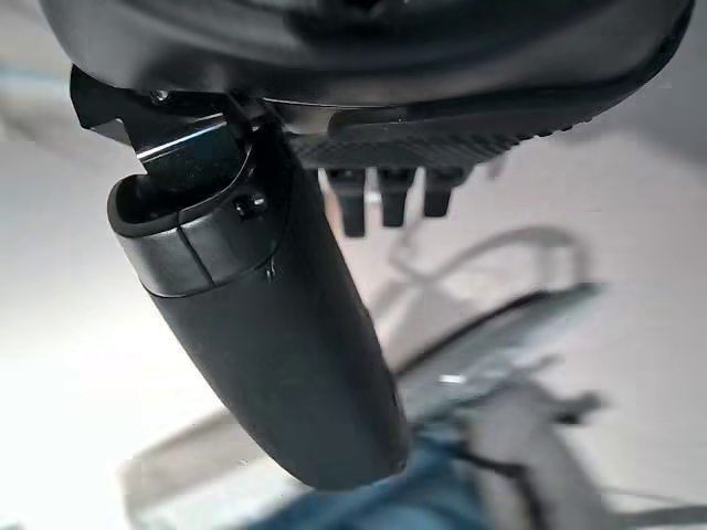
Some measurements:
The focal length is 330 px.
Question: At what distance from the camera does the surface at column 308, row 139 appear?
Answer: The depth is 7.5 cm.

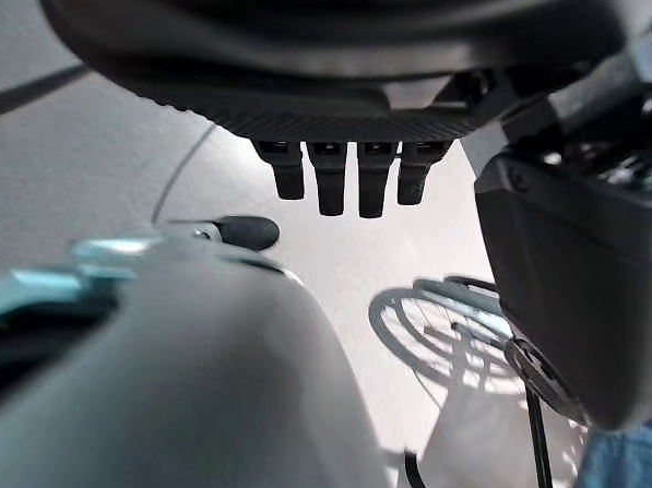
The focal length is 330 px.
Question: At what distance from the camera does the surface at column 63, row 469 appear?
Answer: The depth is 12.6 cm.

